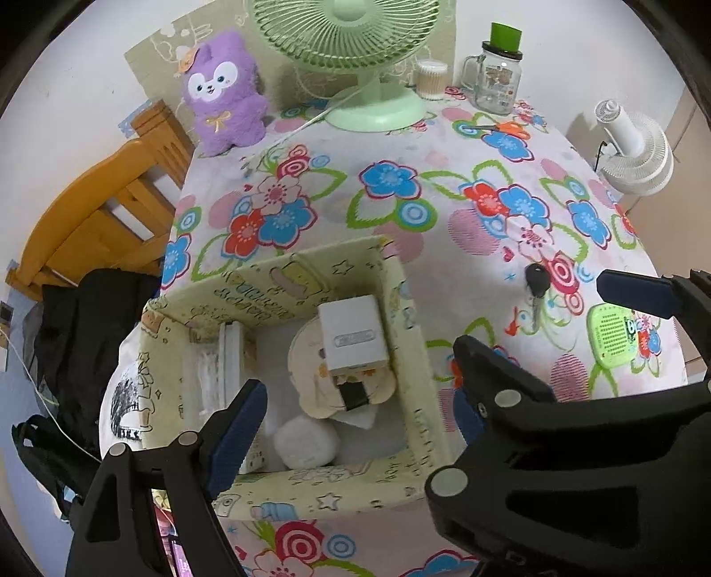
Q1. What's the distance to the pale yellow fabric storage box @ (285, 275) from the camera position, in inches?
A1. 6.9

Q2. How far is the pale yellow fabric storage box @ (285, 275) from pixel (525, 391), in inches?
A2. 6.1

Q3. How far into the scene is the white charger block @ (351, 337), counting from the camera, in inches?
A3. 6.8

